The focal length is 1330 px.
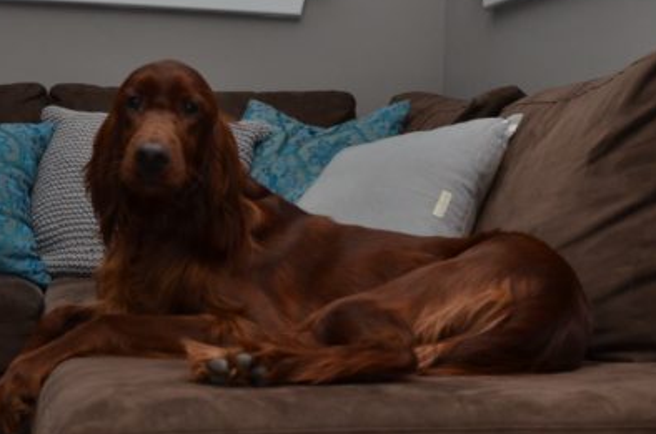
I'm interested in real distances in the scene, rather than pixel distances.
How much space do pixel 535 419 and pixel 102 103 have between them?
6.88ft

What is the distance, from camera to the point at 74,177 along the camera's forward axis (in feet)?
9.52

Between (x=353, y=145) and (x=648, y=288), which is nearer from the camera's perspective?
(x=648, y=288)

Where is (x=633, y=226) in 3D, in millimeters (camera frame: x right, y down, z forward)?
(434, 14, 1871)

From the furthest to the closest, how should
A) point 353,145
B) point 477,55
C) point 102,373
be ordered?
point 477,55 → point 353,145 → point 102,373

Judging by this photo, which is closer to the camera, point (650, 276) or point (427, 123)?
point (650, 276)

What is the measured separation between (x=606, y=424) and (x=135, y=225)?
93 cm

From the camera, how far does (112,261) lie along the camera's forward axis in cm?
209

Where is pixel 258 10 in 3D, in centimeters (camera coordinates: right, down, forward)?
(-19, -57, 366)

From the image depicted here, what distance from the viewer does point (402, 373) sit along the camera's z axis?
1521mm

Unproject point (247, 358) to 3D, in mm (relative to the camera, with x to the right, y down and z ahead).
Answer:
(-88, 154, 1455)

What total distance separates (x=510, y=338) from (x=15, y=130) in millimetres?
1677

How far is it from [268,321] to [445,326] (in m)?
0.34

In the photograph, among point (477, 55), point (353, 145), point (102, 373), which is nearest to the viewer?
point (102, 373)

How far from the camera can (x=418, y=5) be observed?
3830 millimetres

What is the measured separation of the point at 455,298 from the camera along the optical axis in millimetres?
1730

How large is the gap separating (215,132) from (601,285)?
2.06 feet

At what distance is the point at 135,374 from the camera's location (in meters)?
1.55

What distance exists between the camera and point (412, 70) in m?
3.84

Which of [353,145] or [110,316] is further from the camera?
[353,145]

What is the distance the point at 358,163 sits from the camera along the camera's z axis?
2.53 meters

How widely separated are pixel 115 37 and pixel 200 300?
177cm

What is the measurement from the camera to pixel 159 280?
80.1 inches
